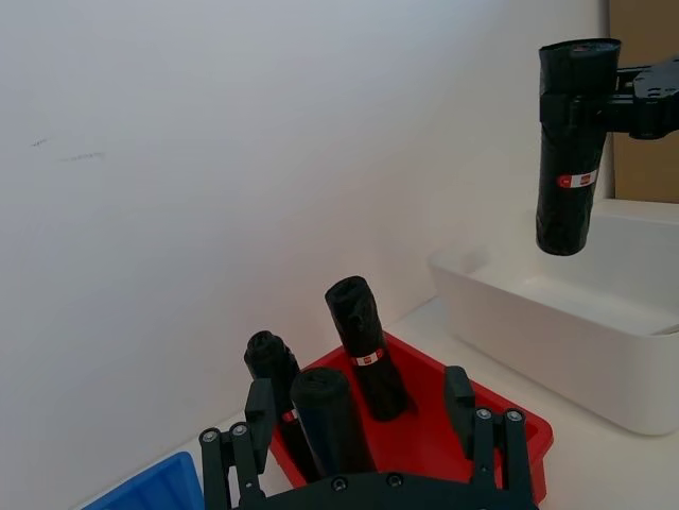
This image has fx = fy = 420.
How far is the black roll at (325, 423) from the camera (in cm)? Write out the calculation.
Actual size ≈ 3.8 cm
Edge pixels: (304, 430), (357, 414)
Apparent size = √((357 − 304)² + (430 − 414)²) = 55 px
Distance = focal length × actual size ÷ apparent size = 420 × 3.8 ÷ 55 = 29.0 cm
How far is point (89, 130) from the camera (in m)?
0.41
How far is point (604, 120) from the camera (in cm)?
26.3
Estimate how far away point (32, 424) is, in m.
0.43
